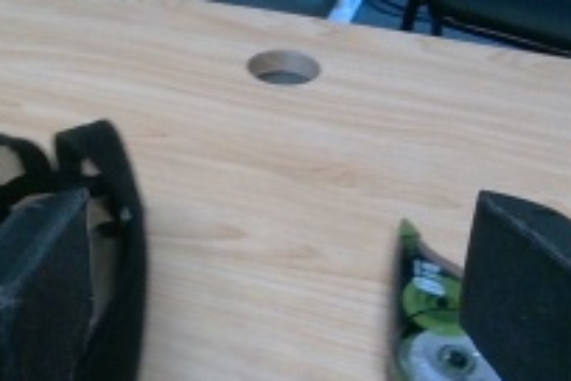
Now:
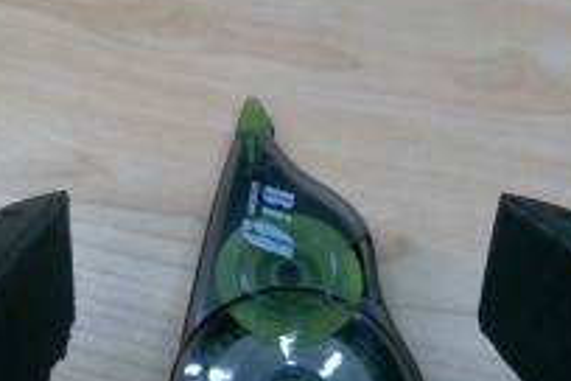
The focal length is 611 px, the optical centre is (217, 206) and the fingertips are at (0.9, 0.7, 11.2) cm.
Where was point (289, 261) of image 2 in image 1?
[442, 298]
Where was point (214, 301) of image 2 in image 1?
[403, 314]
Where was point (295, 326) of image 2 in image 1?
[451, 326]
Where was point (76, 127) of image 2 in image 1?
[300, 232]
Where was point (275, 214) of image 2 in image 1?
[430, 275]
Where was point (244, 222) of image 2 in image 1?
[414, 278]
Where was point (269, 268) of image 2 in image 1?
[431, 300]
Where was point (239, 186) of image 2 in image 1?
[406, 262]
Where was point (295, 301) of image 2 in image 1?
[448, 314]
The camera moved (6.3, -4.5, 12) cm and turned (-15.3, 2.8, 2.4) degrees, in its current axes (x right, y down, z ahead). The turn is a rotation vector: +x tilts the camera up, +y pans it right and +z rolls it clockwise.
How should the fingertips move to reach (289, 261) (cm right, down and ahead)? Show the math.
Same point in image 1: (442, 298)
Lens distortion: small
Without the rotation = (442, 298) rotated by (15.3, -2.8, -2.4) degrees = (408, 125)
Parallax in y = 125 − 261 = -136 px
Pixels from centre = 125 − 206 = -81 px
Depth = (focal length × move down − pixels from centre × move ahead) / parallax = (611 × (-4.5) − (-81) × 12) / (-136) = (-2749.5 − (-972)) / (-136) = -1777.5 / (-136) = 13.1 cm
Right of the camera = (x − centre x) × depth / focal length = (289 − 217) × 13.1 / 611 = 1.5 cm
Down from the camera = (y − centre y) × depth / focal length = (261 − 206) × 13.1 / 611 = 1.2 cm
From the fingertips = (right, down, depth) − fingertips = (1.5, 1.2, 13.1) − (0.9, 0.7, 11.2) = (0.6, 0.5, 1.9) cm
Is that point where the fingertips would close? no
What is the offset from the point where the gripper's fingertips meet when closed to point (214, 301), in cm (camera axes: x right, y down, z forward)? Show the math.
Same point in image 1: (403, 314)
Lens distortion: small
Without the rotation = (403, 314) rotated by (15.3, -2.8, -2.4) degrees = (370, 142)
Parallax in y = 142 − 301 = -159 px
Pixels from centre = 142 − 206 = -64 px
Depth = (focal length × move down − pixels from centre × move ahead) / parallax = (611 × (-4.5) − (-64) × 12) / (-159) = (-2749.5 − (-768)) / (-159) = -1981.5 / (-159) = 12.5 cm
Right of the camera = (x − centre x) × depth / focal length = (214 − 217) × 12.5 / 611 = -0.1 cm
Down from the camera = (y − centre y) × depth / focal length = (301 − 206) × 12.5 / 611 = 1.9 cm
From the fingertips = (right, down, depth) − fingertips = (-0.1, 1.9, 12.5) − (0.9, 0.7, 11.2) = (-1.0, 1.2, 1.3) cm
Is that point where the fingertips would close? maybe
